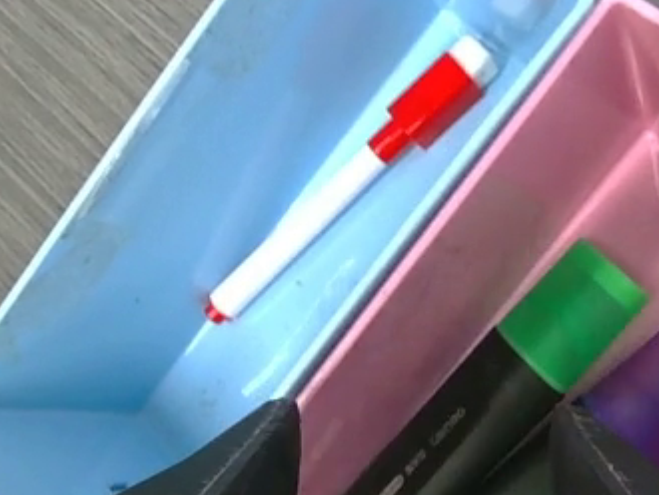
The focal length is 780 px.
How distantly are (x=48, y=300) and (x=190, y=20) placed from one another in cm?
11.9

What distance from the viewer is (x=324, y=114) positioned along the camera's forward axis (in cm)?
23.1

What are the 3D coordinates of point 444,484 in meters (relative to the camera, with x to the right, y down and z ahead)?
(0.029, 0.060, 0.192)

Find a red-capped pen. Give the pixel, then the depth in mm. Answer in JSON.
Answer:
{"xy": [356, 178], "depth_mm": 229}

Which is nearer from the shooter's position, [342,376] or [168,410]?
[342,376]

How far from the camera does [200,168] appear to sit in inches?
8.28

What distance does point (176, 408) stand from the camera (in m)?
0.251

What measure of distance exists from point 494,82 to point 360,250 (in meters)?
0.061

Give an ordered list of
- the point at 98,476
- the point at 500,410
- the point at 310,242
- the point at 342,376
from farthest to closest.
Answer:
the point at 310,242, the point at 98,476, the point at 500,410, the point at 342,376

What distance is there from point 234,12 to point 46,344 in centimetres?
9.6

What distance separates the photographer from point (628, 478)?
0.097 metres

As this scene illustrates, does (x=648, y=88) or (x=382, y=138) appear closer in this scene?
(x=648, y=88)

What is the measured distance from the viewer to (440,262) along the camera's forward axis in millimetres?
163

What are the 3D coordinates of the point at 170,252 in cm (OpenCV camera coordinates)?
(-4.3, 0.2, 22.3)

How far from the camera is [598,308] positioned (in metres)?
0.185

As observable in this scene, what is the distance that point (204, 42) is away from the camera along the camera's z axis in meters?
0.188

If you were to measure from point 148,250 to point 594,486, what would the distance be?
0.145 m

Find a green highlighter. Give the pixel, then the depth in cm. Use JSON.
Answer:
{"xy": [494, 402], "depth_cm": 19.1}

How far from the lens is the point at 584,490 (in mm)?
111
